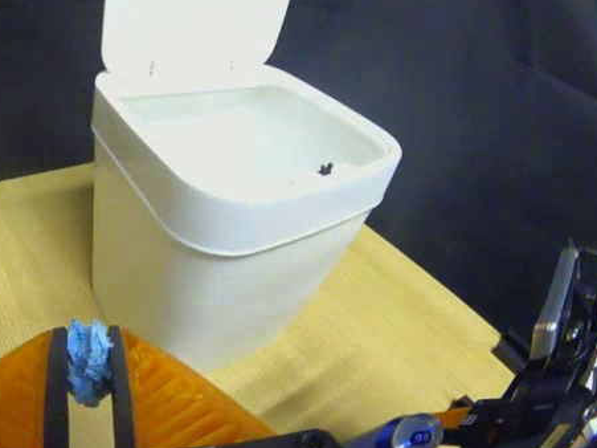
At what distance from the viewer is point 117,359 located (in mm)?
101

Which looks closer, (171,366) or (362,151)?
(171,366)

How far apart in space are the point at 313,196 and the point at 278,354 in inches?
11.94

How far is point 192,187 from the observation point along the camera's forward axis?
21.6 cm

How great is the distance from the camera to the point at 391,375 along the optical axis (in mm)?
543

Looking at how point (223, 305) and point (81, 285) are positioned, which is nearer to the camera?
point (223, 305)

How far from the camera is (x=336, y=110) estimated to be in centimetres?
37.3

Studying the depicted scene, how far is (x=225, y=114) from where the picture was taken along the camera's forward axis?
0.415 meters

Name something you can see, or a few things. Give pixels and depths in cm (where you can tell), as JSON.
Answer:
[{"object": "can", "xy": [399, 439]}, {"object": "small blue crumpled paper", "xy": [88, 355], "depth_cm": 10.2}, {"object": "white desktop bin", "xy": [212, 239], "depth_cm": 23.7}]

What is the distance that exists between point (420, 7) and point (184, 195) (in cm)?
76.4

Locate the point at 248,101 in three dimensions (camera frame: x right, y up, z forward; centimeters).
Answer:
(-4.6, 13.9, 41.5)

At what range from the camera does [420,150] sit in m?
0.886

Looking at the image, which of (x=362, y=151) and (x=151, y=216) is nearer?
(x=151, y=216)

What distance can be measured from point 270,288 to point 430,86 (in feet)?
2.176

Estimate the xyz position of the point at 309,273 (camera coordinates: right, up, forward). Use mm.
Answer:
(11, -48, 370)

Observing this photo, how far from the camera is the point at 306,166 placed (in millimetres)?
413

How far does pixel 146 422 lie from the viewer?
0.255ft

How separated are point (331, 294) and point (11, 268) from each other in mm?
426
